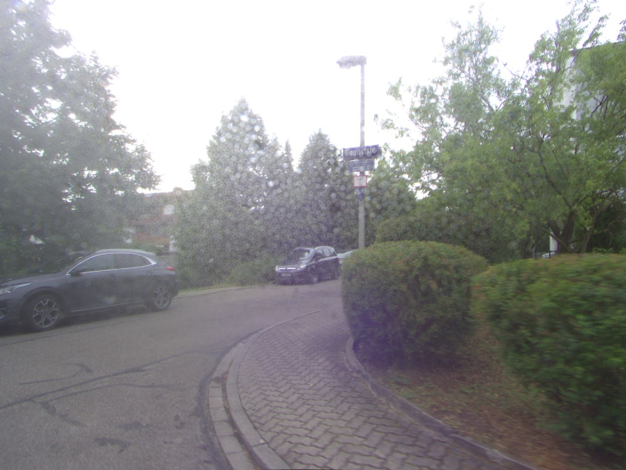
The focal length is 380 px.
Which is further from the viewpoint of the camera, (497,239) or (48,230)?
(48,230)

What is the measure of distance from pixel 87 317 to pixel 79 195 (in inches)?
196

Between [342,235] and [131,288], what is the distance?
20.8 meters

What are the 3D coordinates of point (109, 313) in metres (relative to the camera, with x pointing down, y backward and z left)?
(1.82, -9.07, 4.89)

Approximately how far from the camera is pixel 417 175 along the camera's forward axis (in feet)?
26.8

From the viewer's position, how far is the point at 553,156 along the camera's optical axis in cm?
899

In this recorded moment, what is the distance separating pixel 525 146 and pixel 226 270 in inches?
625

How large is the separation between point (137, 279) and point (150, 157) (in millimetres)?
6708

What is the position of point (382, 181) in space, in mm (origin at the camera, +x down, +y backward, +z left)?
(-1182, -8866, -1594)

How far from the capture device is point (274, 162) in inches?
845

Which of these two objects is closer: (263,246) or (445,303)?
(445,303)

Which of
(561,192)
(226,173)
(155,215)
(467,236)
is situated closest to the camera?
(467,236)

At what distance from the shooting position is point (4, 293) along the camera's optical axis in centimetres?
656

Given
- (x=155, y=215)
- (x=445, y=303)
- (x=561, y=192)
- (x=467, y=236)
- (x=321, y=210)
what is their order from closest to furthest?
1. (x=445, y=303)
2. (x=467, y=236)
3. (x=561, y=192)
4. (x=155, y=215)
5. (x=321, y=210)

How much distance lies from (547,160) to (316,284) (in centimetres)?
1028

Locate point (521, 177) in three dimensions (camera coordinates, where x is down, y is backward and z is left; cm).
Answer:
(-118, -837, -446)

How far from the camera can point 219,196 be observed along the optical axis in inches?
877

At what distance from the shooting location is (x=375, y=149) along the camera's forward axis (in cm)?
660

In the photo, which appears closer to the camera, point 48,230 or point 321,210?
point 48,230

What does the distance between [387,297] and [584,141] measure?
4.87 meters

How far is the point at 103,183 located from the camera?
11292 mm

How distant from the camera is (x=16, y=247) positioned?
9000 mm

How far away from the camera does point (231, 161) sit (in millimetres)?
20969
